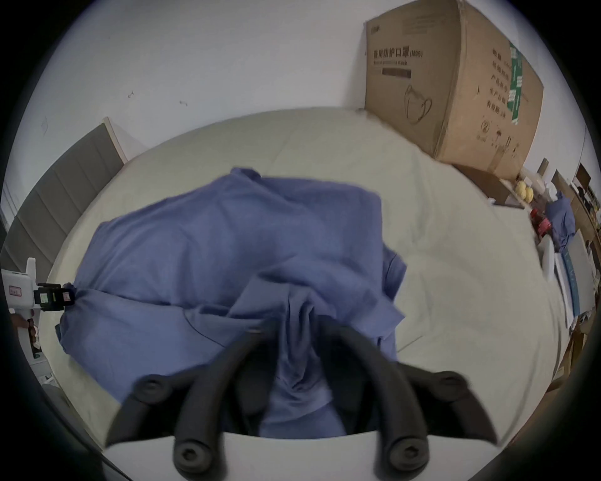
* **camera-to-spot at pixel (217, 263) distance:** 8.8 inches
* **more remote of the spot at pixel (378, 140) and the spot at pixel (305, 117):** The spot at pixel (305, 117)
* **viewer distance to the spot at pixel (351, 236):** 8.4 inches
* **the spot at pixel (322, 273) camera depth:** 7.1 inches
